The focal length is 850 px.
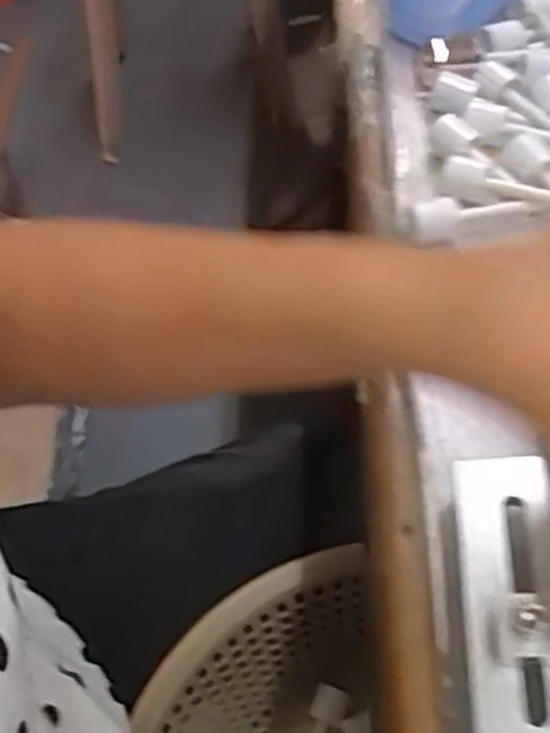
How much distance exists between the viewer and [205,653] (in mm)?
469

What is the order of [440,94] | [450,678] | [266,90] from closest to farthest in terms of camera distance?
[450,678], [440,94], [266,90]

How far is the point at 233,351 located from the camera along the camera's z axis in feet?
0.817

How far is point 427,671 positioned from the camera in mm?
297

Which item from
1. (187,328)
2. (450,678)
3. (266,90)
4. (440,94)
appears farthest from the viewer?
(266,90)

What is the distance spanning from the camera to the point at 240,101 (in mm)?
1612

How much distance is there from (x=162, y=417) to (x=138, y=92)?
44.82 inches

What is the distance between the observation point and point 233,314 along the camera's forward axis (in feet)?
0.800

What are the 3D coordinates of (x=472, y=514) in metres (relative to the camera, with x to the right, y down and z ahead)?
(0.071, 0.053, 0.313)

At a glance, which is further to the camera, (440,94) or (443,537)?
(440,94)

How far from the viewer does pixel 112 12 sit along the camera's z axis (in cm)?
146.1

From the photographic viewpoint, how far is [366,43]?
49.8 cm

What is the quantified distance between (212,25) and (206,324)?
145.0cm

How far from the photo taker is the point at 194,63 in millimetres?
1587

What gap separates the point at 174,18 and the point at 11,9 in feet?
1.712

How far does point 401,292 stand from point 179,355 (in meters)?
0.086

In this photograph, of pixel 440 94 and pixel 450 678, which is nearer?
pixel 450 678

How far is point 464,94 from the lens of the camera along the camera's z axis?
45.9 cm

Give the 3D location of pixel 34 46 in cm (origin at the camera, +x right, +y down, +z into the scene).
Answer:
(-54.0, -71.8, 189.2)

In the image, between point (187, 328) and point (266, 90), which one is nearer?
point (187, 328)

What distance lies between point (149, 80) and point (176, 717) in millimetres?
1412

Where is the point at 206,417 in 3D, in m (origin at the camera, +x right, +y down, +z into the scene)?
(-0.058, 0.043, 0.721)

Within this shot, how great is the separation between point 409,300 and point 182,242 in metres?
0.091
